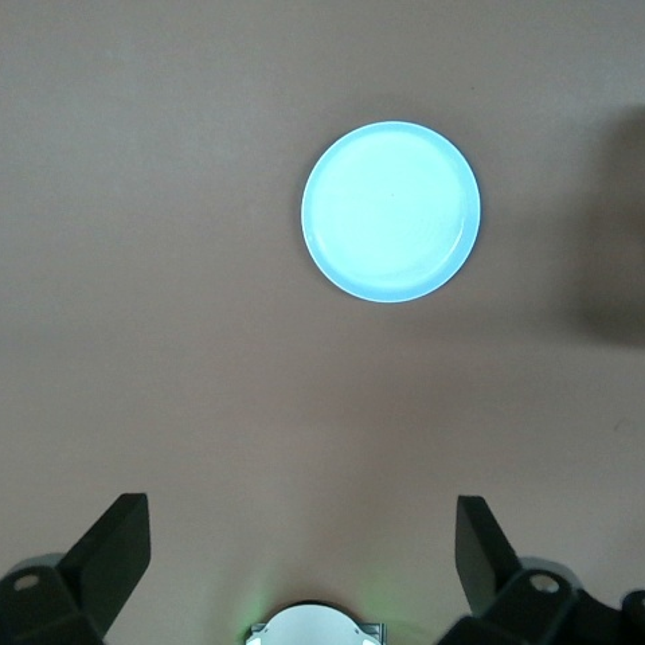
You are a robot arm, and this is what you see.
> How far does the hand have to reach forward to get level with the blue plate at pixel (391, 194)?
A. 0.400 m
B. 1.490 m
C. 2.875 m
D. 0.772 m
A. 0.400 m
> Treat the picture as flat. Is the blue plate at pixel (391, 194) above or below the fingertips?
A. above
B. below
A. above
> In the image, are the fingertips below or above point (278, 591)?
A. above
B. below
A. above
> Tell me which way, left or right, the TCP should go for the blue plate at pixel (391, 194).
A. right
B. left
A. right
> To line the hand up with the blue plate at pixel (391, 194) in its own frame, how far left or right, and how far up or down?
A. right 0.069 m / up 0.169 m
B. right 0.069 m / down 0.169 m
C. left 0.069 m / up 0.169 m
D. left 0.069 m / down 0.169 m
A. right 0.069 m / up 0.169 m
